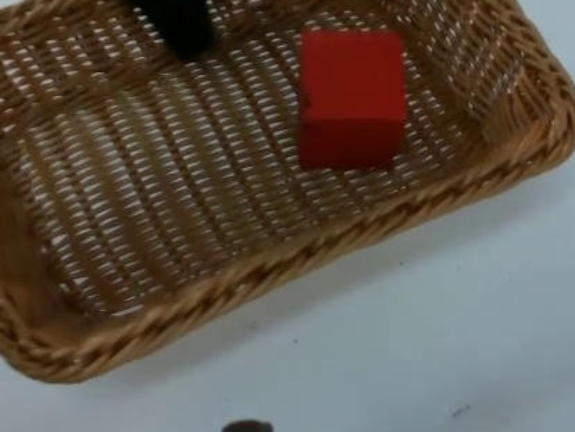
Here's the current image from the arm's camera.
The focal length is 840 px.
The range from the camera to point (82, 52) is 53.1 centimetres.
The distance from point (339, 424) to point (82, 52) is 27.6 centimetres.
Straight-line distance, point (375, 395) to point (249, 393): 7.1 centimetres.
Point (150, 246) appears at a camera distance of 50.7 centimetres.
